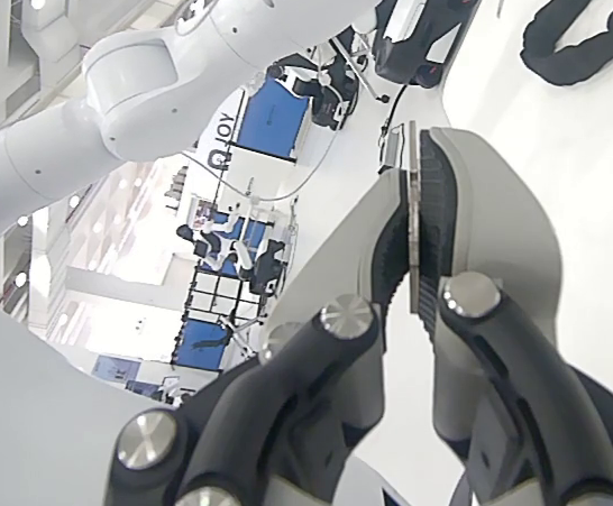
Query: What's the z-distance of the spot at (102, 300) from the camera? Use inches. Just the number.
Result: 218.1
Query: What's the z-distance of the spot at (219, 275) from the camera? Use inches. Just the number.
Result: 207.9
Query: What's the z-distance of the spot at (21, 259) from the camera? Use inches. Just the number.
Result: 210.4
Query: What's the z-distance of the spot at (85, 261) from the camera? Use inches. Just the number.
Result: 218.9
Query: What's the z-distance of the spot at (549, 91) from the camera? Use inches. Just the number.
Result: 19.0
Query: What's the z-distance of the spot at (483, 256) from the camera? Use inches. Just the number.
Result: 3.8
